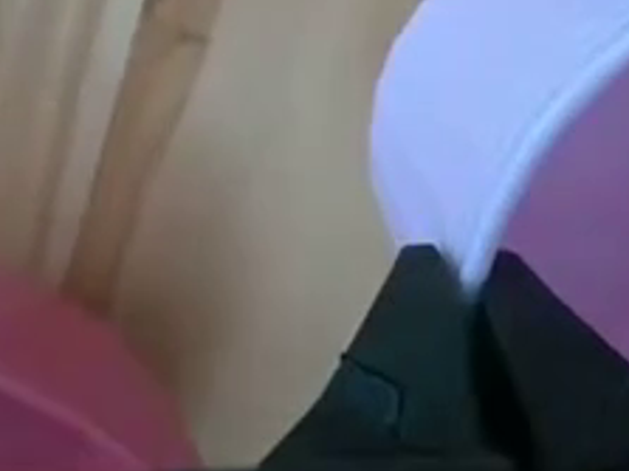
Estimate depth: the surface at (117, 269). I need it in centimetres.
23.2 centimetres or so.
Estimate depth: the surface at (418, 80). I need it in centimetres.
14.5 centimetres or so.
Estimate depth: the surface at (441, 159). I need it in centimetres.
11.6 centimetres or so.
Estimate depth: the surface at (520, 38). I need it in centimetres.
11.5 centimetres or so.
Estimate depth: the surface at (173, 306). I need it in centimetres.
23.8 centimetres or so.
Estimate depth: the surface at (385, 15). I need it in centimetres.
20.6 centimetres or so.
